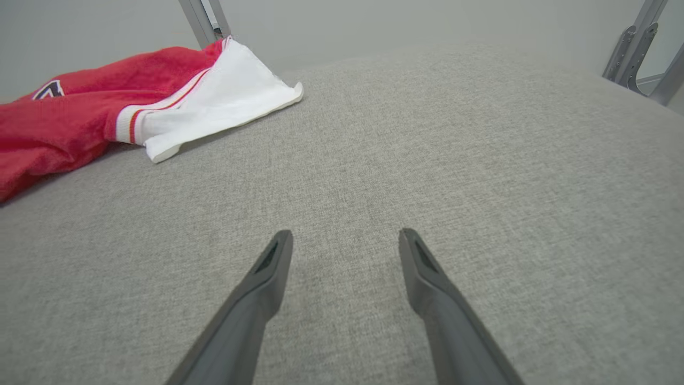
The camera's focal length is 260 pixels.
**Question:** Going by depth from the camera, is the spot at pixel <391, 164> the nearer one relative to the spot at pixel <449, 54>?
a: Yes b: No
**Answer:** a

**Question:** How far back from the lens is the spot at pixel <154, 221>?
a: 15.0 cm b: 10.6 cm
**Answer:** a

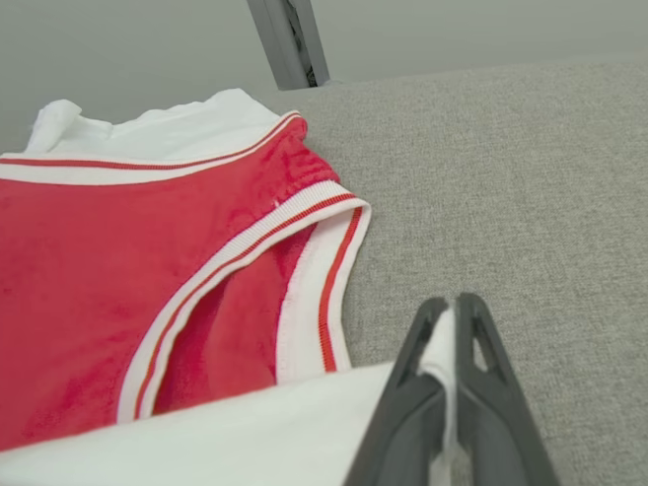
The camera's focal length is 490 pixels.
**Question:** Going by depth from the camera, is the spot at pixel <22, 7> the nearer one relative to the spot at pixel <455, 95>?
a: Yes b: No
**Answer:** b

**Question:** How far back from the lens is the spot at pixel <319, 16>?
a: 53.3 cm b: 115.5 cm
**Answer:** a

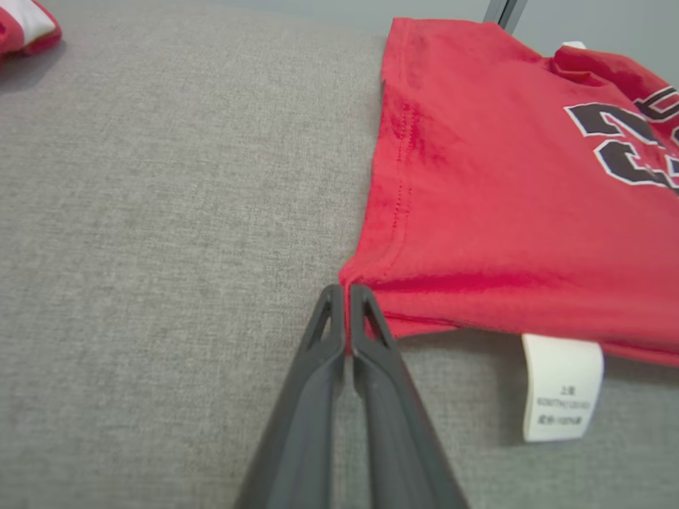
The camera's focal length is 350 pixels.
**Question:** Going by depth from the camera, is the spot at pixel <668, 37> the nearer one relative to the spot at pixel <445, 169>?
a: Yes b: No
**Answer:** b

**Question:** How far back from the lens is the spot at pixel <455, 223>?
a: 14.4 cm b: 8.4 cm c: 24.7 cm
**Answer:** a

